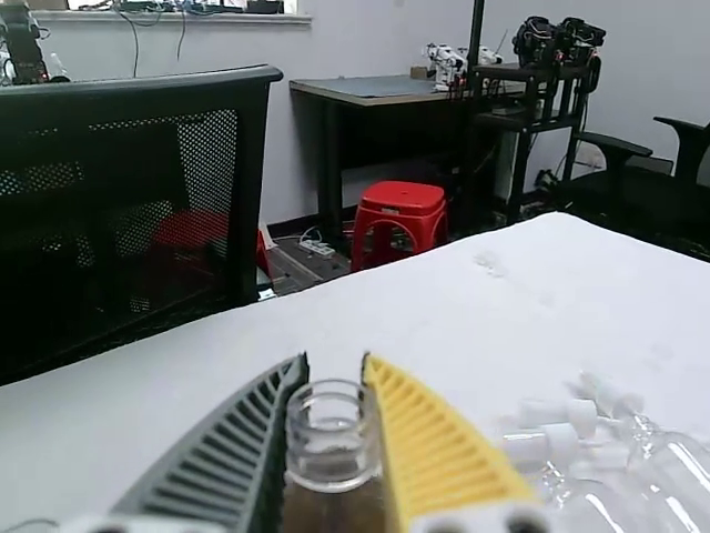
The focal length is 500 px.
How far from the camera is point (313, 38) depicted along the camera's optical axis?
7.927 feet

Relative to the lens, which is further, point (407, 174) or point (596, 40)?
point (407, 174)

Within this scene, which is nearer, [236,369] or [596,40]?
[236,369]

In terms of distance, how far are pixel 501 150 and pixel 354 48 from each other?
0.958m

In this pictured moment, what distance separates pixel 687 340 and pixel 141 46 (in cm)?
221.6

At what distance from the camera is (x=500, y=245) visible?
57.8 cm

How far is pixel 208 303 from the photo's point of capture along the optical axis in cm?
63.6

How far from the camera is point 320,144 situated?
2592 millimetres

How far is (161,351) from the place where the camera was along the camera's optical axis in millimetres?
402

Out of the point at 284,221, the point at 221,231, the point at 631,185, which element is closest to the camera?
the point at 221,231

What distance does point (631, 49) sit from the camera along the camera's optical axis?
223.3 centimetres

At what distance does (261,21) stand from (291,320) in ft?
7.156

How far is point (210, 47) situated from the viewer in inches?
86.20

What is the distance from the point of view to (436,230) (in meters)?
1.922

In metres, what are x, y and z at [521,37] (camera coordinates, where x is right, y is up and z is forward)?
(0.609, 0.848, 1.850)

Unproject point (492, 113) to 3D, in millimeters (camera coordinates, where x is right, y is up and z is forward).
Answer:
(560, 635, 2073)

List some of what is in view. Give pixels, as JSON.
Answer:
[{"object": "bottle", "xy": [330, 445]}]

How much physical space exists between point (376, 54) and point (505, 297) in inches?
95.38
